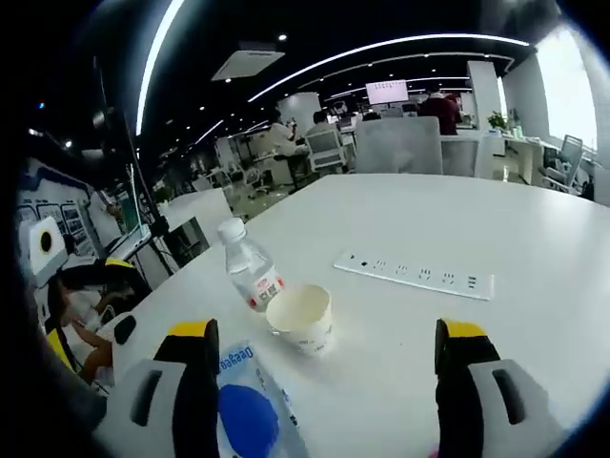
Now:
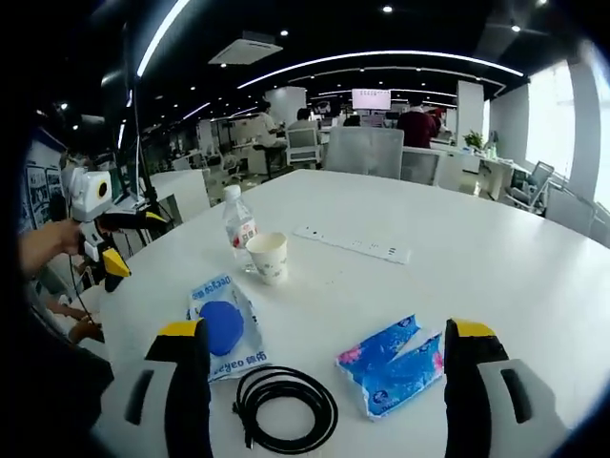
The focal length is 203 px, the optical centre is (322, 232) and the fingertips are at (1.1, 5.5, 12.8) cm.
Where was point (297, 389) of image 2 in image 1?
out of view
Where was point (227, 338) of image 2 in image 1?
[256, 444]
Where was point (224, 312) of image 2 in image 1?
[248, 403]
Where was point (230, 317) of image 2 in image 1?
[257, 410]
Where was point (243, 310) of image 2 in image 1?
[275, 402]
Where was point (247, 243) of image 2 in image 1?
[268, 308]
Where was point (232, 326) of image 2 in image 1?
[261, 426]
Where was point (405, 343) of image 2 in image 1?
out of view
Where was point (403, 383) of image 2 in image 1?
out of view
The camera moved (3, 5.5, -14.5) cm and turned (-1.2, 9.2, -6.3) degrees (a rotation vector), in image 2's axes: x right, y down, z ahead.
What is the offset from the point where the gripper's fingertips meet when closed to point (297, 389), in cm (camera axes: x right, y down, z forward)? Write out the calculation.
In image 1: out of view, so can't triangulate
Depth by eye ≈ 19.5 cm
Right of the camera ≈ -3.0 cm
Down from the camera ≈ 19.7 cm
From the fingertips = (right, down, depth) - fingertips = (-3.0, 19.7, 19.5) - (1.1, 5.5, 12.8) = (-4.1, 14.2, 6.7) cm
Would the fingertips close on that exact spot? no
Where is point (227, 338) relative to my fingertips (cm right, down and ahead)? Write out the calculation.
In image 1: (256, 444)
Lens distortion: too large to triangulate
Depth by eye ≈ 25.6 cm
Right of the camera ≈ -14.6 cm
Down from the camera ≈ 16.3 cm
From the fingertips = (right, down, depth) - fingertips = (-14.6, 16.3, 25.6) - (1.1, 5.5, 12.8) = (-15.7, 10.8, 12.8) cm
Would the fingertips close on that exact spot? no
